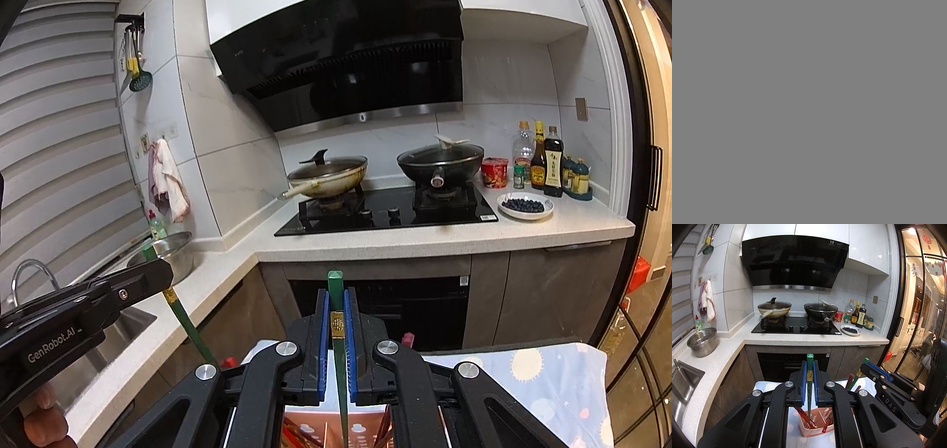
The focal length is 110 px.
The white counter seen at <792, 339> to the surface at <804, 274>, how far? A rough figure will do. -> They're about 0.67 metres apart.
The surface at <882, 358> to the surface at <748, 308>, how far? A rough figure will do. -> They're about 1.63 metres apart.
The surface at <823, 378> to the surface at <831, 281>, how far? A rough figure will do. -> They're about 1.13 metres apart.
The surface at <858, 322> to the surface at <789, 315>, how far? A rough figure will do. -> They're about 0.80 metres apart.
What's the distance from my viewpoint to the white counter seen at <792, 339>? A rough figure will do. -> 0.74 metres.
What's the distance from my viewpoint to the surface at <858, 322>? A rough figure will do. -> Estimated at 1.07 metres.
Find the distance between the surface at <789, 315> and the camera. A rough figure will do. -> 1.22 metres or so.
